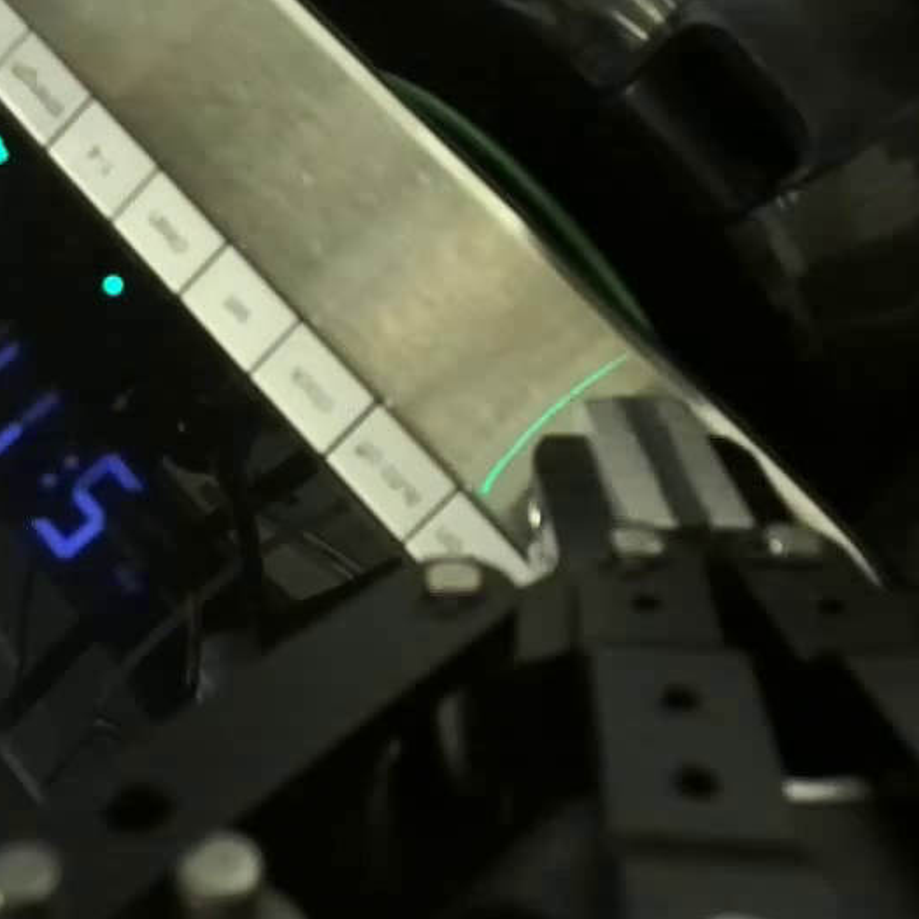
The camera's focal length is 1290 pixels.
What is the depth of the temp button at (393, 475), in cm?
17.8
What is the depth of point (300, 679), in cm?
10.6
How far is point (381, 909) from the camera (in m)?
0.111
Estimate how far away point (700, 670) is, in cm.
10.1
